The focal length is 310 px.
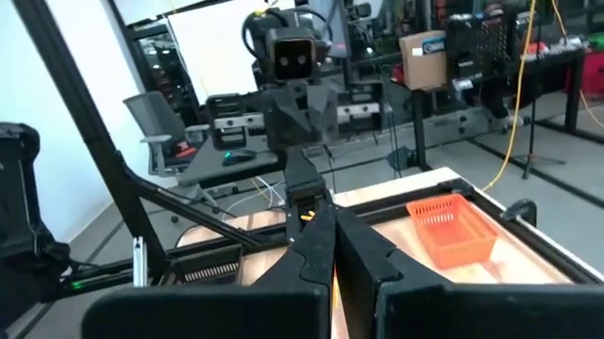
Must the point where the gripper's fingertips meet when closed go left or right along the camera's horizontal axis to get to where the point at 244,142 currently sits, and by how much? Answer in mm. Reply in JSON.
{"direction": "left", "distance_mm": 77}

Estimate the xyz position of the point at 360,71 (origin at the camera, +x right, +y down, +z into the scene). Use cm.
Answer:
(60.7, -114.2, 354.4)

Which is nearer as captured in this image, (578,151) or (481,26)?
(481,26)

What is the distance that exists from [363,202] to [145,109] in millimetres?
2547

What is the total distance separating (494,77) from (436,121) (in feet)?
4.914

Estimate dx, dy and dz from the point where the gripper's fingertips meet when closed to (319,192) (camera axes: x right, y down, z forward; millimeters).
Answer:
(15, 31, 547)

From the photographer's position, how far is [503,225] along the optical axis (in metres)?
0.588

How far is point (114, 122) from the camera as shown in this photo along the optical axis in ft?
9.534

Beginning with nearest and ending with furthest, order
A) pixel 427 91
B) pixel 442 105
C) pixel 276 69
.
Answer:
1. pixel 276 69
2. pixel 427 91
3. pixel 442 105

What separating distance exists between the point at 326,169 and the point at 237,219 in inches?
91.26

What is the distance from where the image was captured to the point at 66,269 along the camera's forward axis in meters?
0.712

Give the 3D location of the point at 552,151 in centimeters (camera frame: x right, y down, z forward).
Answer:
(201.4, -14.9, 248.8)

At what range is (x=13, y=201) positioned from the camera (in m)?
0.606

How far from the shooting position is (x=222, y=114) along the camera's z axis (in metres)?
0.311

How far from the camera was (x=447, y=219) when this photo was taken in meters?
0.642

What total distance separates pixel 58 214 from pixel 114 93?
4.006 feet

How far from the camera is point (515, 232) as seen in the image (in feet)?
1.845

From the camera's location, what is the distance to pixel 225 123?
0.309 meters

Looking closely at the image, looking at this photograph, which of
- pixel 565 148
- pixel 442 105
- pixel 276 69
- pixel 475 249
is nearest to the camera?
pixel 276 69

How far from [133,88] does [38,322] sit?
7.405 ft

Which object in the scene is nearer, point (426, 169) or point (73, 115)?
point (73, 115)

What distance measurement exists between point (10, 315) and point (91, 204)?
123.9 cm

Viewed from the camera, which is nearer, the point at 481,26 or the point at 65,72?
the point at 65,72

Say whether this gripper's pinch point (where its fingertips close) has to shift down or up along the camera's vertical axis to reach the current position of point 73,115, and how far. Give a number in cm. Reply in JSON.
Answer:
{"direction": "up", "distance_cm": 11.7}

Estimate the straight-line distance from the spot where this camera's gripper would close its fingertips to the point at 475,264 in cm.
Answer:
52.0

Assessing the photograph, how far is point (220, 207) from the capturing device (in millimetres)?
2874

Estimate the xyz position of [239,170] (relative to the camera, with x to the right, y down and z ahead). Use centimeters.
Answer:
(-23.9, 0.6, 106.7)
